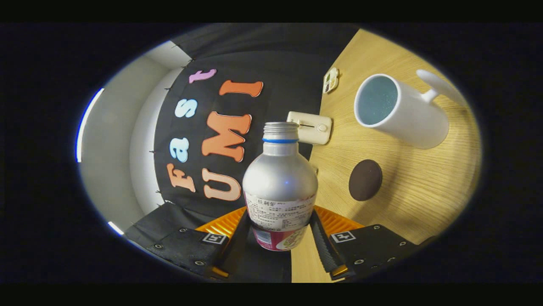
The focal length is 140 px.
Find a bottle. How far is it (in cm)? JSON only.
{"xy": [280, 177], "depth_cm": 9.7}
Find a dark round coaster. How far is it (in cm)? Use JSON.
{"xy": [366, 174], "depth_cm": 24.4}
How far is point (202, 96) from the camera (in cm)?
76.3
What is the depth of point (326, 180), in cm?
46.5
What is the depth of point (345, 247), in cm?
5.8
